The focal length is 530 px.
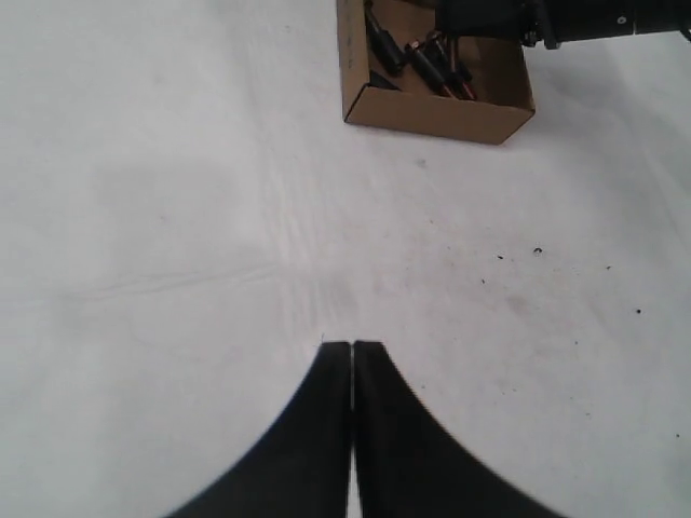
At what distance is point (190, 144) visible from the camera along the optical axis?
377 millimetres

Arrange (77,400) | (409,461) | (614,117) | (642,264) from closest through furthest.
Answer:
1. (409,461)
2. (77,400)
3. (642,264)
4. (614,117)

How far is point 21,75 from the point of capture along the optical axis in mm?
356

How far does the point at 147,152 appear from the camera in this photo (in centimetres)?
36.4

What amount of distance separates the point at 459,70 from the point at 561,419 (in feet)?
0.964

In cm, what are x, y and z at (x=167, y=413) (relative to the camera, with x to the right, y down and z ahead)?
(-10.2, 10.2, 30.7)

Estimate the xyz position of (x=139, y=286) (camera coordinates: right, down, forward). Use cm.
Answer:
(-12.7, 3.1, 32.9)

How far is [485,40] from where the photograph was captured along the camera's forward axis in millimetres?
499

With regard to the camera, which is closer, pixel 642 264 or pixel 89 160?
pixel 89 160

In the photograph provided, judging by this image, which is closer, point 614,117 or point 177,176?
point 177,176

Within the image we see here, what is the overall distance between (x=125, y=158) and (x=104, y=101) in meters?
0.045

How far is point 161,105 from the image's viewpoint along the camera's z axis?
0.381 metres

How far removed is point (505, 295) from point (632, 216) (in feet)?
0.561

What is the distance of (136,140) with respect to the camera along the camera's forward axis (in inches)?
14.36

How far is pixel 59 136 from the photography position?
0.349m

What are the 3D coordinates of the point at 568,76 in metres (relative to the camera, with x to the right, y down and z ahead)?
(0.224, -0.162, 0.542)

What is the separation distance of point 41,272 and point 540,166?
398mm

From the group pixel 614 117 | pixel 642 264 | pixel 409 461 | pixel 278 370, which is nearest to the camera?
pixel 409 461

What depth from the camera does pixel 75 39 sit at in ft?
1.243

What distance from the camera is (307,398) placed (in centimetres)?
9.0

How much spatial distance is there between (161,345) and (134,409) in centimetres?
3.8

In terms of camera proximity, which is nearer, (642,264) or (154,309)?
(154,309)

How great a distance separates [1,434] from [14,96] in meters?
0.209
